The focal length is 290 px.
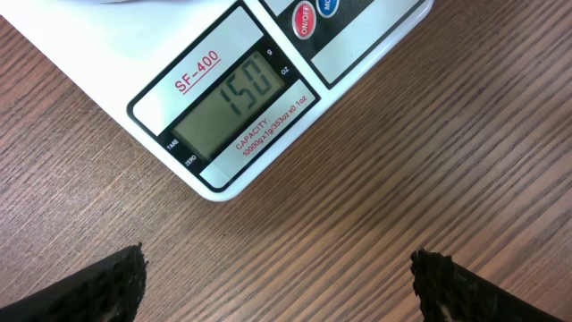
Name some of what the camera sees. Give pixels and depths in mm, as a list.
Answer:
- display (234, 100): 130 mm

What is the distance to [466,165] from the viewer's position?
17.5 cm

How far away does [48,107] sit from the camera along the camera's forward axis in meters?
0.137

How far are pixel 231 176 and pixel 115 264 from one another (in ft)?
0.215

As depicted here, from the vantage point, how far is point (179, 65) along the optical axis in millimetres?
121

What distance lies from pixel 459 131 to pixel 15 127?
0.233 meters

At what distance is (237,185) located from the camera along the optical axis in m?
0.140

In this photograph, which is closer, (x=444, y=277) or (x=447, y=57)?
(x=444, y=277)

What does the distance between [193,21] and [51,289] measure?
10.3 centimetres

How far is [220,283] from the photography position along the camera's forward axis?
16.5cm

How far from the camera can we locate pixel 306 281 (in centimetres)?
17.3

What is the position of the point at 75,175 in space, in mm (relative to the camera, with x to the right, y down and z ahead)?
(-106, 7, 144)

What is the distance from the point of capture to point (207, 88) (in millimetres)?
126

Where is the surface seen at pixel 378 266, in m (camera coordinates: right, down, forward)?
(0.056, 0.065, 0.178)

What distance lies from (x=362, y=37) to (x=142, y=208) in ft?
0.459

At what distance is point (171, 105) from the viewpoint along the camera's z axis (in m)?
0.124

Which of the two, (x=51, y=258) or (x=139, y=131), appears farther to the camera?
(x=51, y=258)

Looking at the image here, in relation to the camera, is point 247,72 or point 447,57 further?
point 447,57
